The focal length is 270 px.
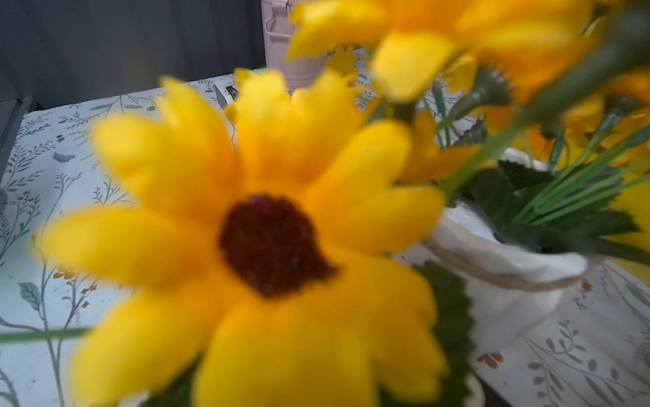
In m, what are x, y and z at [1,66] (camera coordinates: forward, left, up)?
(0.321, 0.416, 0.163)

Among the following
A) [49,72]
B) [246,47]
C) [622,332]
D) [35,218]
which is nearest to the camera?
[622,332]

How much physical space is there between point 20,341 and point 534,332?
11.70 inches

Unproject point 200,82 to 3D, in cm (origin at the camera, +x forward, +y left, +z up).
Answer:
(40.4, 19.1, 17.1)

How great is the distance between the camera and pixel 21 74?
0.334 meters

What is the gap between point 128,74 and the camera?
1.304 ft

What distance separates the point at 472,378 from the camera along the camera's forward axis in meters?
0.066

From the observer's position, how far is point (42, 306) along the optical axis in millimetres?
154

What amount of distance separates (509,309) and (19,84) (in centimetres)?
56.7

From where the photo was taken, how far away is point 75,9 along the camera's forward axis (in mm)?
332

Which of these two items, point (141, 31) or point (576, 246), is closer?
point (576, 246)

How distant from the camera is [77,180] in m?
0.237

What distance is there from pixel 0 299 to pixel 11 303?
10 millimetres

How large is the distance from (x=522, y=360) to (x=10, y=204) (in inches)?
15.29

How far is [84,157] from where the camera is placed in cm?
26.1

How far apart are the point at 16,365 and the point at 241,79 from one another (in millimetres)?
195

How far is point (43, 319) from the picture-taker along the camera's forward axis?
0.489 ft

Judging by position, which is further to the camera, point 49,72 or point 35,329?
point 49,72

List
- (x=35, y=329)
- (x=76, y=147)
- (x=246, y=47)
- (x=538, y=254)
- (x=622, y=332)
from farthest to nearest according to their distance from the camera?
(x=246, y=47)
(x=76, y=147)
(x=622, y=332)
(x=35, y=329)
(x=538, y=254)

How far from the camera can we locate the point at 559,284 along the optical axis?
109mm

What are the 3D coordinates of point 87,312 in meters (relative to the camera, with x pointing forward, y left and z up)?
(0.154, 0.146, -0.062)

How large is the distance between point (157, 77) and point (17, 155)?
221 mm

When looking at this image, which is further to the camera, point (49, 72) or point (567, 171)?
point (49, 72)
